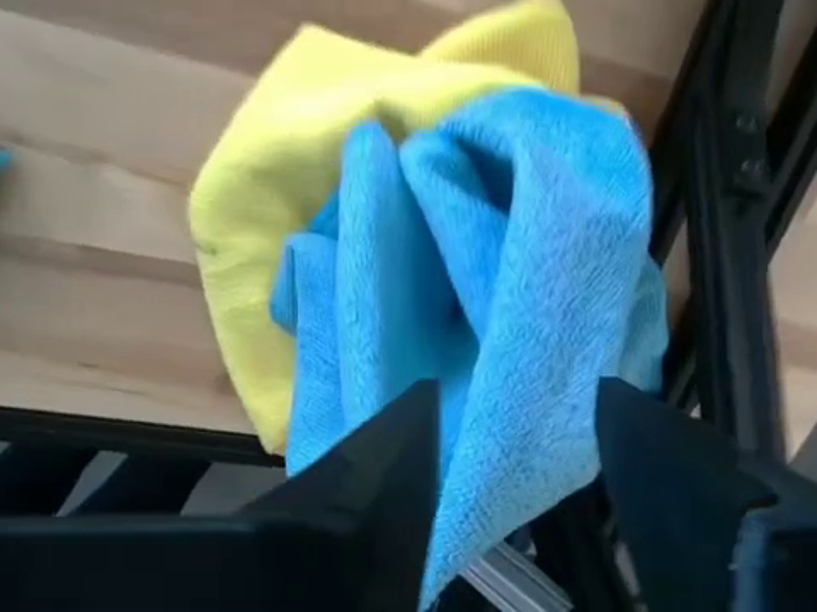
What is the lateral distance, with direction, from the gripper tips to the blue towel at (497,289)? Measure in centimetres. 0.4cm to the left.
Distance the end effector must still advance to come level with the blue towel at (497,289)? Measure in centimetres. 4.4cm.
